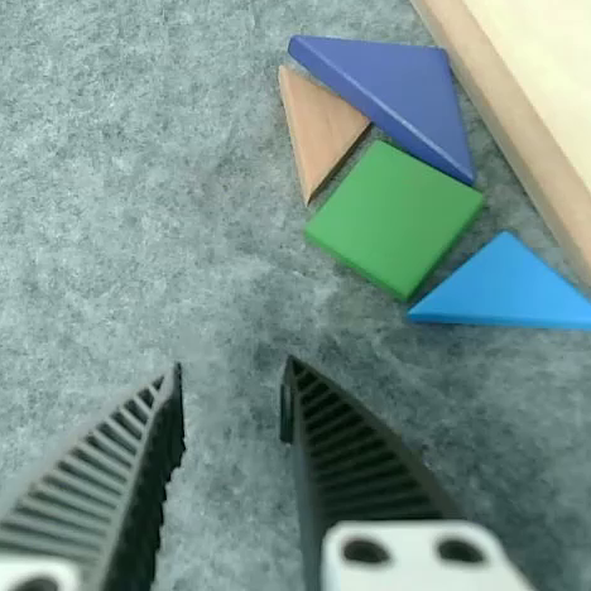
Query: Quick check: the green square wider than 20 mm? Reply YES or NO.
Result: YES
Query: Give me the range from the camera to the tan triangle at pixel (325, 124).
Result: about 165 mm
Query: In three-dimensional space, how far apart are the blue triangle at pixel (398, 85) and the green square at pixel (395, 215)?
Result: about 39 mm
